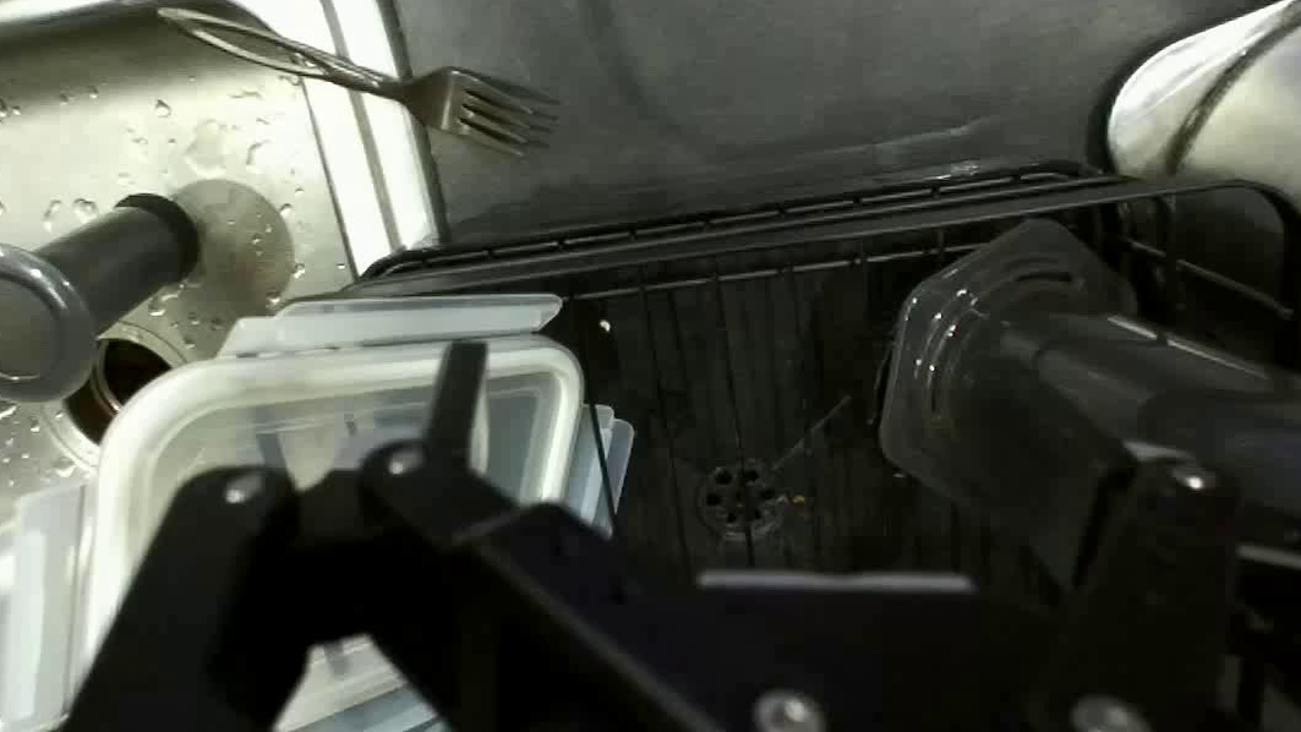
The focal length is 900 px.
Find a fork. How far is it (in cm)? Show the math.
Position in the image: (313, 70)
Edges: (174, 4), (550, 132)
Size in the image = √((550 − 174)² + (132 − 4)²) = 397 px
Real size ≈ 16.7 cm
Depth = focal length × real size ÷ size in the image = 900 × 16.7 ÷ 397 = 37.9 cm
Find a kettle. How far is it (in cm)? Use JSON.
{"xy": [1244, 96], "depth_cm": 31.1}
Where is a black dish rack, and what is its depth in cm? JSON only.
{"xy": [716, 235], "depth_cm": 31.7}
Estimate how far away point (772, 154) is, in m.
0.36
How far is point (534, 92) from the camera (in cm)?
36.7
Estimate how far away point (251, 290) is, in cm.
56.5
